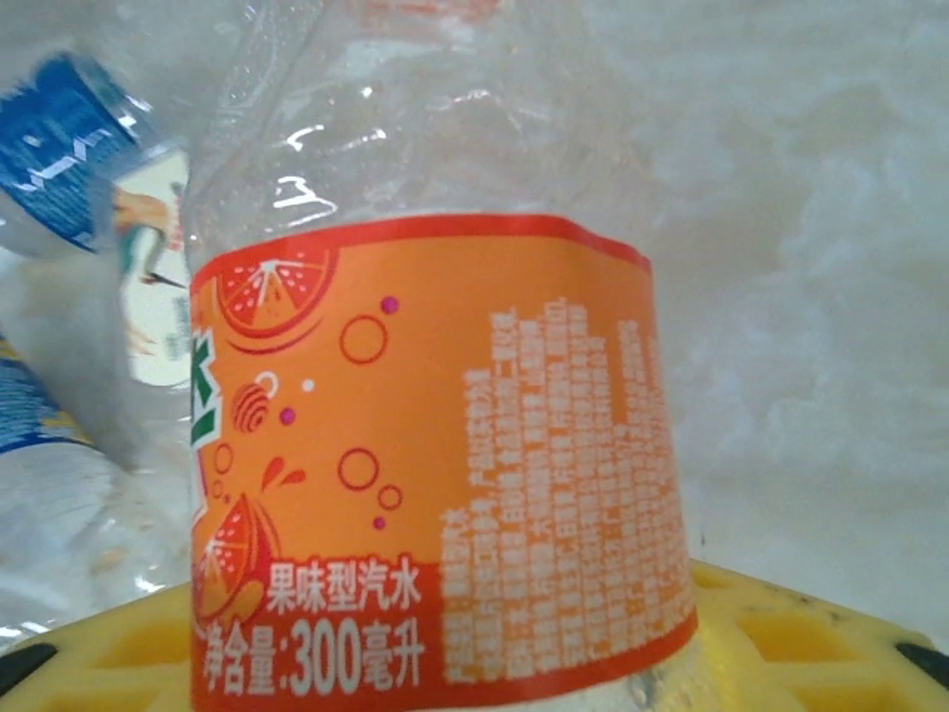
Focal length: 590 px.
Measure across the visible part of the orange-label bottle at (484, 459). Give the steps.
Physical size ~ 5.3 cm
Opposite edges: (197, 472), (671, 452)
Size in the image = sqrt((671 - 197)**2 + (472 - 452)**2) = 474 px
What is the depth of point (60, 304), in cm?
25.2
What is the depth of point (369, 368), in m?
0.054
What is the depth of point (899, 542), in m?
0.157
